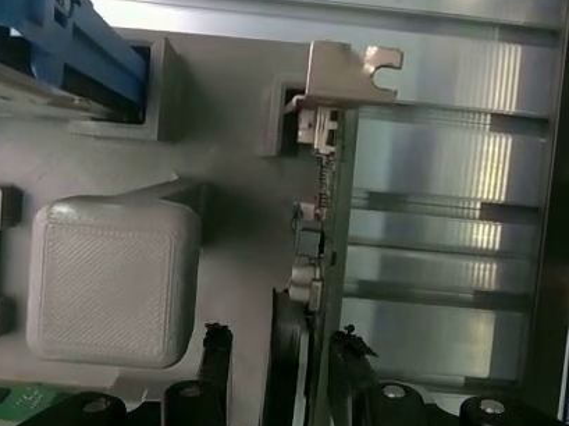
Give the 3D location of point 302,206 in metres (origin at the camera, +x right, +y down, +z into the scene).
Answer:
(0.006, -0.002, 0.197)

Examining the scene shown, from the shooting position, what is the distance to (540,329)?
0.783ft

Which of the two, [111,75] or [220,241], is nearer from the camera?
[111,75]

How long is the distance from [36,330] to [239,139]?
5.86 inches

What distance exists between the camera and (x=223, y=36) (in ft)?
0.748

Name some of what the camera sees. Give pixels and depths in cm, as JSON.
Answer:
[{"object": "grey block", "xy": [114, 279], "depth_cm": 9.4}, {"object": "bracket", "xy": [349, 71], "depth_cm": 11.3}]

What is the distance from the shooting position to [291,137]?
0.199 meters

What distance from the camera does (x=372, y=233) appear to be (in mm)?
246

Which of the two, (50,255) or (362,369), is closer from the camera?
(50,255)

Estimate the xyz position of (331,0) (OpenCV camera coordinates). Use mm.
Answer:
(21, -93, 235)

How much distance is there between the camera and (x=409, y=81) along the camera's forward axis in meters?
0.240

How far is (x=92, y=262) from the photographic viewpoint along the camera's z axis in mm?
93

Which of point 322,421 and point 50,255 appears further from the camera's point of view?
point 322,421

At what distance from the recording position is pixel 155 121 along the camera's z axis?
191 mm

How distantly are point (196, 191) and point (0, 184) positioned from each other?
87 mm

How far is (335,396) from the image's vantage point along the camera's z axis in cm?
15.1

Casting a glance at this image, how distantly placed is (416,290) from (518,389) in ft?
0.202

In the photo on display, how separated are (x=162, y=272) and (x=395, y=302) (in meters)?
0.174
